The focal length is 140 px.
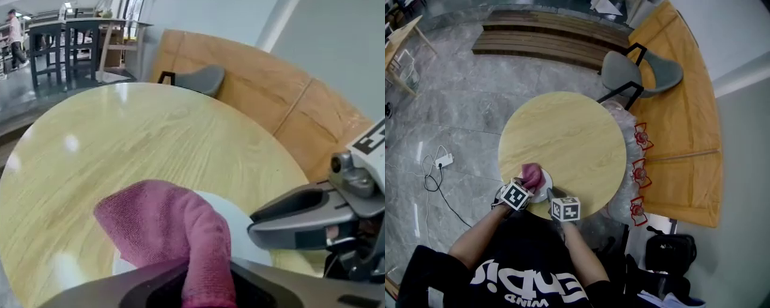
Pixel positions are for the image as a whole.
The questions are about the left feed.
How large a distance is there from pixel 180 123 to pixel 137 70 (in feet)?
6.474

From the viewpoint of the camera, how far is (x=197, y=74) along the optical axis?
3.711 feet

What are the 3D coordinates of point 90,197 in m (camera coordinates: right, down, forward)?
(-0.113, 0.043, 0.133)

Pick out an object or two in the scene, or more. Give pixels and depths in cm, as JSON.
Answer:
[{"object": "white plate", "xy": [233, 213], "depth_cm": 15.6}, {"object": "pink cloth", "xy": [172, 226], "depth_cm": 10.8}]

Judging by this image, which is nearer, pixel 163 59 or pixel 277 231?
pixel 277 231

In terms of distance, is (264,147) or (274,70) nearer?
(264,147)

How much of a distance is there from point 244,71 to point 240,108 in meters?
0.256

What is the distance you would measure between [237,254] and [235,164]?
157mm

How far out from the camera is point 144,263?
94 millimetres

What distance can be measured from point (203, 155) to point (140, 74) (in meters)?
2.012

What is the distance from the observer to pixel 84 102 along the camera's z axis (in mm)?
264

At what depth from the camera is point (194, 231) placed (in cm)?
9.5

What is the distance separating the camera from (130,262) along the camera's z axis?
0.096 m

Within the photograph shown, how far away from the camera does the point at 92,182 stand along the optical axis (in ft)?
0.482

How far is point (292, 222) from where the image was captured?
10.0 centimetres

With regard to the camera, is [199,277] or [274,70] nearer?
[199,277]

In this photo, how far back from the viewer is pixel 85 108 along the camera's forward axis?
0.250 metres

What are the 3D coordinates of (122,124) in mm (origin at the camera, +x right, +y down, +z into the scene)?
(-121, -54, 241)
